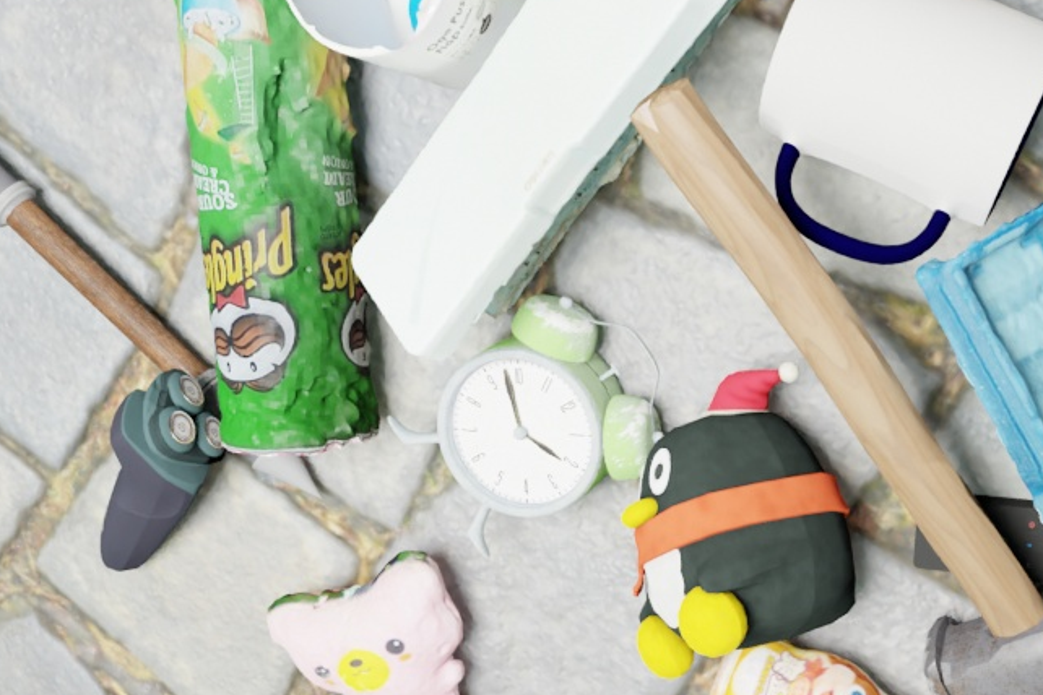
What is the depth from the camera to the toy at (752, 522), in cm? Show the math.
Edge pixels: (736, 372), (736, 650)
Physical size across the line of sight ≈ 12.2 cm
Apparent size = 650 − 372 = 278 px
Focal length ≈ 1490 px
Depth = focal length × physical size / apparent size = 1490 × 12.2 / 278 = 65.4 cm
